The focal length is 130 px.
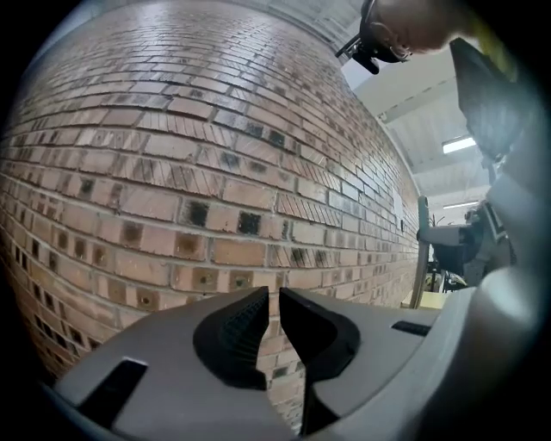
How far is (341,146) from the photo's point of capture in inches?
18.21

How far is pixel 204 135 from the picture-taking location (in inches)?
9.20

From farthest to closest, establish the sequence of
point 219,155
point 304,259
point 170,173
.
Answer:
point 304,259, point 219,155, point 170,173

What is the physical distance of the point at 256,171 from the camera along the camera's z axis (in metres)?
0.282

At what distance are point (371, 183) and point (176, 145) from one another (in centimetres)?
77.7

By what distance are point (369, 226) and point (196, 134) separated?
2.235 ft

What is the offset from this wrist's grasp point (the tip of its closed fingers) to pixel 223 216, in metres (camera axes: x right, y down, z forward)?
(-0.111, -0.063, 0.133)

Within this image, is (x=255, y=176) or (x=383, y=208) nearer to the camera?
(x=255, y=176)

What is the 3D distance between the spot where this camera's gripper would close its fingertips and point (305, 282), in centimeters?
24.1

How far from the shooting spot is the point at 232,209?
0.828ft

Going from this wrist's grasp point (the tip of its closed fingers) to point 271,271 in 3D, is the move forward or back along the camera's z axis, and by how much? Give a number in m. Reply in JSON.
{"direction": "forward", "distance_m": 0.167}

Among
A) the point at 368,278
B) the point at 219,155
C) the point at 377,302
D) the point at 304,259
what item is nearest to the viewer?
the point at 219,155

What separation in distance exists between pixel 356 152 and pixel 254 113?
507 mm

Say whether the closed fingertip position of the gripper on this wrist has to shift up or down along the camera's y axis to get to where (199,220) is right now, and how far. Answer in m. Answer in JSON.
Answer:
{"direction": "up", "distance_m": 0.054}

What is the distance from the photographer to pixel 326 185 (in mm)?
386

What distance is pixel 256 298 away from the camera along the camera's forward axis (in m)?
0.083

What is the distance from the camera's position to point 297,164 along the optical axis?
1.116ft

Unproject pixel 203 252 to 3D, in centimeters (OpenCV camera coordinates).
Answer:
(-13.5, 5.9, 22.0)

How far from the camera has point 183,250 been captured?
0.204 m

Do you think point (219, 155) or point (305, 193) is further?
point (305, 193)

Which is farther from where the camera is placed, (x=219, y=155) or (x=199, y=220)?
(x=219, y=155)

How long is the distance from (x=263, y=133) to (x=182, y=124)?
0.646ft

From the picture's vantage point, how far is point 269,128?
311 mm

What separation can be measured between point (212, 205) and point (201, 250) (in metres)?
0.087

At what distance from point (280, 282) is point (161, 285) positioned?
9.63 inches

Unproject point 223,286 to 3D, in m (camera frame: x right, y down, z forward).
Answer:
(-0.103, 0.127, 0.228)

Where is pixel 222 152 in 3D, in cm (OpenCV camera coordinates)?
(-11.7, -15.1, 25.1)
